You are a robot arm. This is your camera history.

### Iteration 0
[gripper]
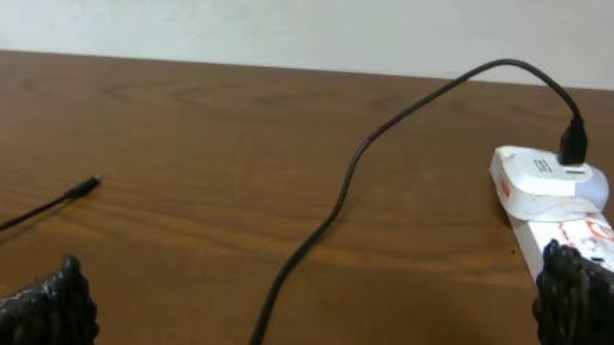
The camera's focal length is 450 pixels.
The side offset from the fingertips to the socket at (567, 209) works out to 18.2 cm right.

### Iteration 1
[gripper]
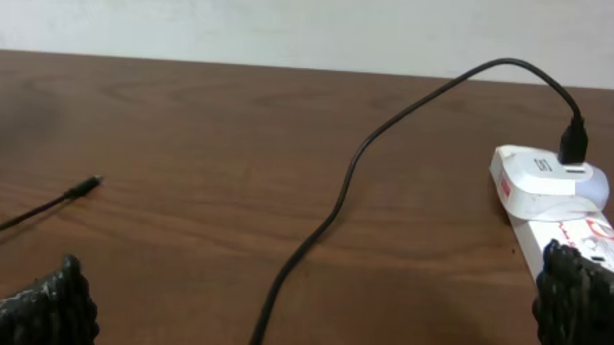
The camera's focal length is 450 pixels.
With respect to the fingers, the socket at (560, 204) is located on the right.
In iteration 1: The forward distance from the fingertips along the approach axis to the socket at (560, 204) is 19.5 cm.
